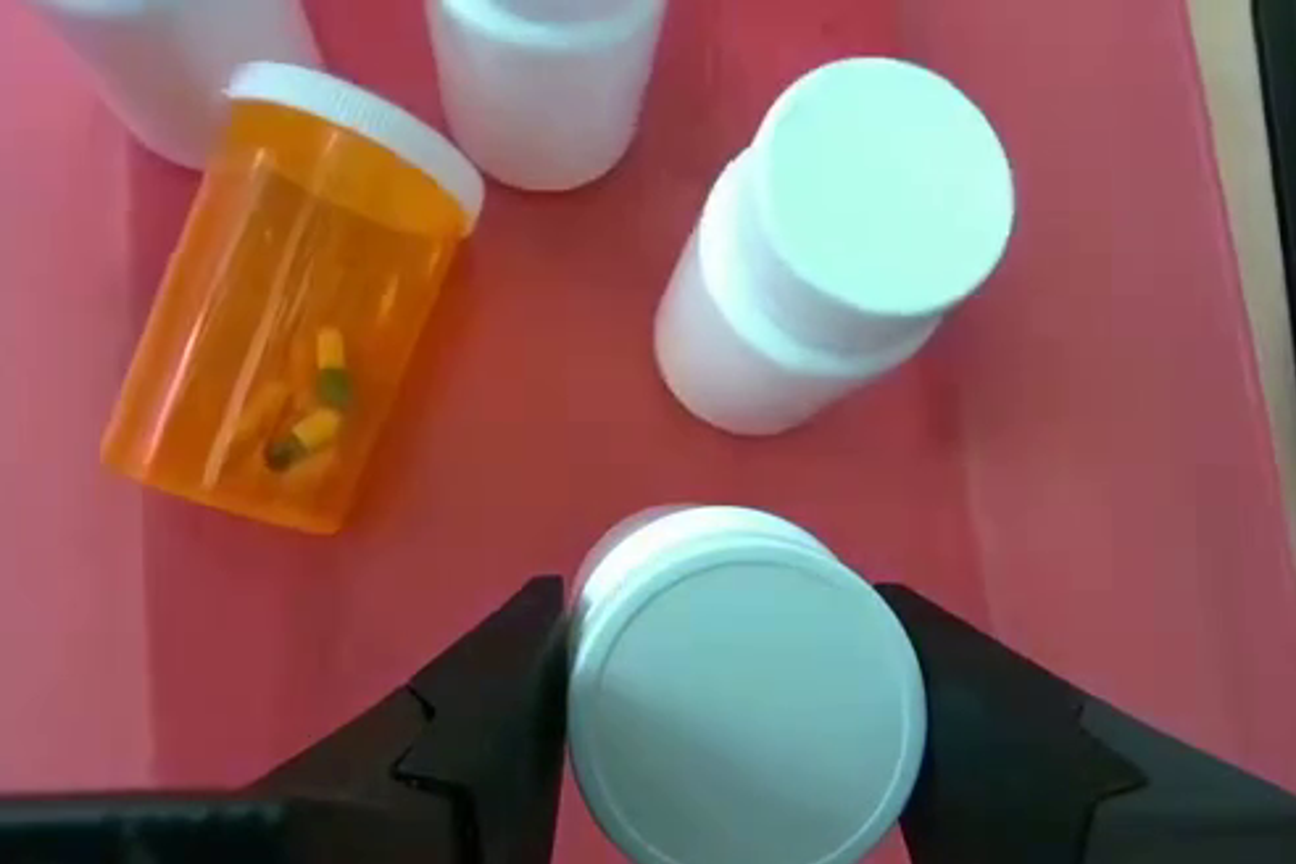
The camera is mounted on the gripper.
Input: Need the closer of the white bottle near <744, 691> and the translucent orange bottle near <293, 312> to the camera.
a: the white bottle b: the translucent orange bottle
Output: a
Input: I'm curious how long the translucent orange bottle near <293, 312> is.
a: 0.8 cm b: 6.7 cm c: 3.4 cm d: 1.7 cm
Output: b
